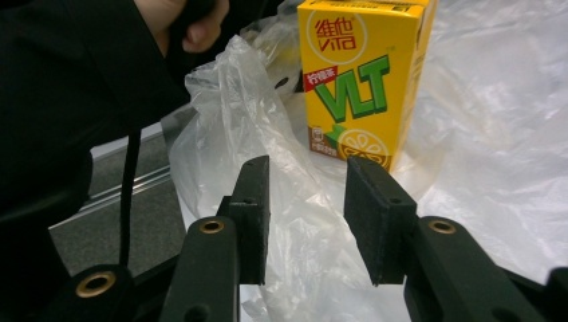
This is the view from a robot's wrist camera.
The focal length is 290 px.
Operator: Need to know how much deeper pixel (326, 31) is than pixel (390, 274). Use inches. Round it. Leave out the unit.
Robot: 3
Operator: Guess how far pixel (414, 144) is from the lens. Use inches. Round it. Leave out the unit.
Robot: 8
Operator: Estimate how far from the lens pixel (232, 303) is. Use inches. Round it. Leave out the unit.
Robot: 2
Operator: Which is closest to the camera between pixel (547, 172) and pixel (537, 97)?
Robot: pixel (547, 172)
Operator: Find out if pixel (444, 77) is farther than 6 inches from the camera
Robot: Yes.
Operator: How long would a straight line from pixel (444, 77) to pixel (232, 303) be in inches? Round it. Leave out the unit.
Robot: 11
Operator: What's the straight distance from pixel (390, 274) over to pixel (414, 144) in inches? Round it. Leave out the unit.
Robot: 6
